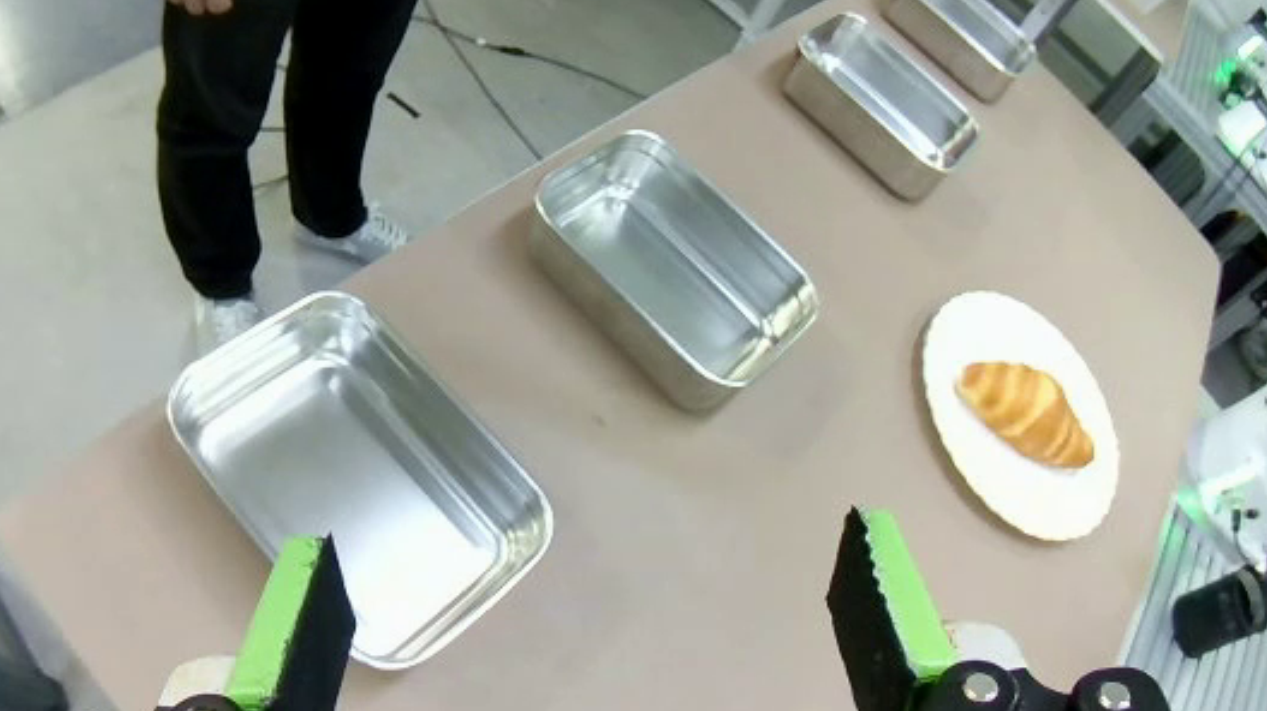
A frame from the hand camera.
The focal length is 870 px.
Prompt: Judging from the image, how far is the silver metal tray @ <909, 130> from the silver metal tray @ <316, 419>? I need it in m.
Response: approx. 0.625 m

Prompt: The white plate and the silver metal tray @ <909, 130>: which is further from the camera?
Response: the silver metal tray

